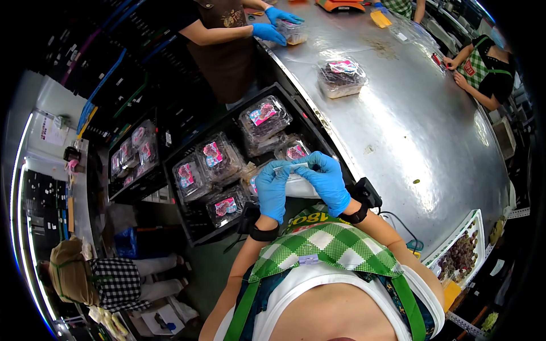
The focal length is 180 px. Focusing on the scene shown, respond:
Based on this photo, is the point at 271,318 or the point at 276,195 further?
the point at 276,195

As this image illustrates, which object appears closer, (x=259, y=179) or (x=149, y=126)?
(x=259, y=179)

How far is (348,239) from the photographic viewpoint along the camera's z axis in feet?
0.74

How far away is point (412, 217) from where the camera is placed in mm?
438

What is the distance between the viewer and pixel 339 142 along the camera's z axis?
1.732 ft

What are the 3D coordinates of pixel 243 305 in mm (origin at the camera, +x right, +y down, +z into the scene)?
(-39, 167, 180)

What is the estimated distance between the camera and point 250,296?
7.50 inches

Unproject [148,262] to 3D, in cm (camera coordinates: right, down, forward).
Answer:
(-100.5, 70.1, 103.2)

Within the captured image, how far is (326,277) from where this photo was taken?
0.19 meters

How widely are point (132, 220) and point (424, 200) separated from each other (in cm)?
213.4

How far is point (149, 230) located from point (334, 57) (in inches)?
64.62

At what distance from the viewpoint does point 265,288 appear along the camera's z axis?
199 millimetres

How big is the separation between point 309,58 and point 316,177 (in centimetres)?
63.9

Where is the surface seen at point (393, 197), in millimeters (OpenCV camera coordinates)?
(392, 69, 470)

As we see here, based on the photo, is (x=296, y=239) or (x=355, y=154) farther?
(x=355, y=154)

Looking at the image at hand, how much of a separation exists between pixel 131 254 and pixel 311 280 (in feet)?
4.53

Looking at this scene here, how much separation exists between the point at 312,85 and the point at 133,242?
146.5cm

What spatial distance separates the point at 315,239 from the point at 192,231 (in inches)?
21.10

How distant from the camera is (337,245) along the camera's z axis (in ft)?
0.73

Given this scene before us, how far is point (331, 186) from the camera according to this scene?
293 mm

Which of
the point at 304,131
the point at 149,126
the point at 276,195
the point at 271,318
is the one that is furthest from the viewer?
the point at 149,126

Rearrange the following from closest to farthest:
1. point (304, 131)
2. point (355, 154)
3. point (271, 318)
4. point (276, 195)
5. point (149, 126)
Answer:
point (271, 318) → point (276, 195) → point (355, 154) → point (304, 131) → point (149, 126)

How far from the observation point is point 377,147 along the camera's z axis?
51.2 cm
